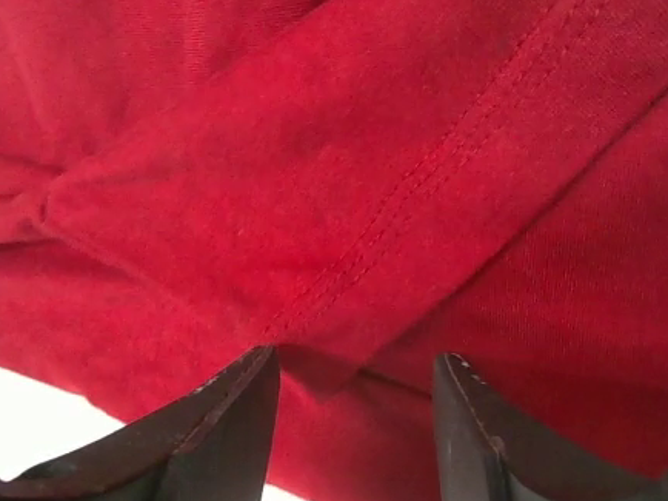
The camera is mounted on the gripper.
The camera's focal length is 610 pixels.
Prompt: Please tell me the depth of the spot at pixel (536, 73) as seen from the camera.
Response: 0.114 m.

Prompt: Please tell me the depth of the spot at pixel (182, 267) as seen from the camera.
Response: 0.182 m.

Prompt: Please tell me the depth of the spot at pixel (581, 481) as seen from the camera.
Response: 0.067 m.

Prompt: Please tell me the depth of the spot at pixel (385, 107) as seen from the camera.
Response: 0.134 m.

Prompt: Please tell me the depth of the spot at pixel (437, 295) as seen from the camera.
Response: 0.140 m.

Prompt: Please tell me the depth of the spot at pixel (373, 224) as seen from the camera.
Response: 0.144 m.

